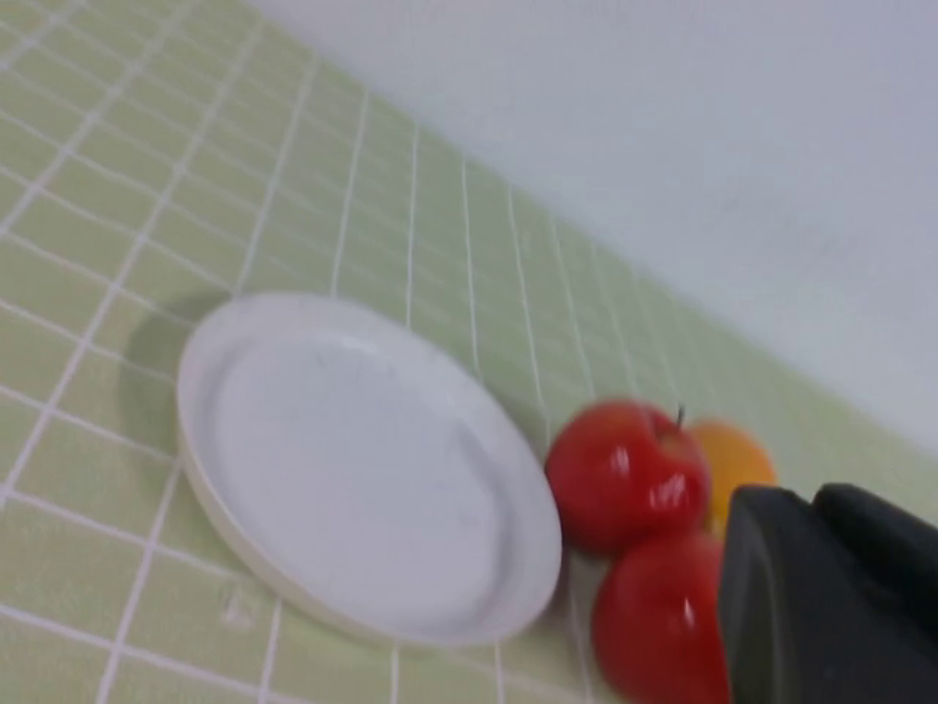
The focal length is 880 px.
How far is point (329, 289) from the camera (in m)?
0.467
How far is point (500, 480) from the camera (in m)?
0.430
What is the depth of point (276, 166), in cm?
53.0
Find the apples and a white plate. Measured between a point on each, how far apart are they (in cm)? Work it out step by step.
Apples: at (626, 475), depth ≈ 40.0 cm
White plate: at (368, 467), depth ≈ 38.2 cm
Gap in the image plane ≈ 11.5 cm
Depth gap = 40.0 - 38.2 = 1.8 cm
Straight-line distance = √(gap in the image plane² + depth gap²) = √(11.5² + 1.8²) = 11.6 cm
